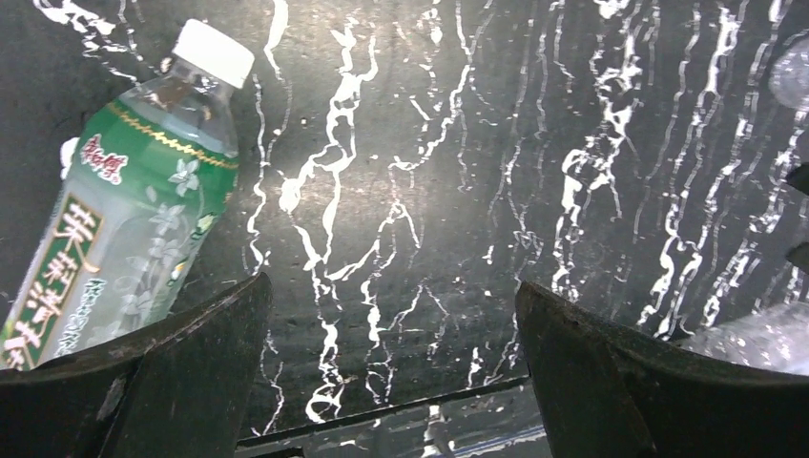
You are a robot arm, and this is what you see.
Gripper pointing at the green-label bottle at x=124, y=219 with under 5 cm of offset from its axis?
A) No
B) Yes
A) No
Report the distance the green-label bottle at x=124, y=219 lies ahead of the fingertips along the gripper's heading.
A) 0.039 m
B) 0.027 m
B) 0.027 m
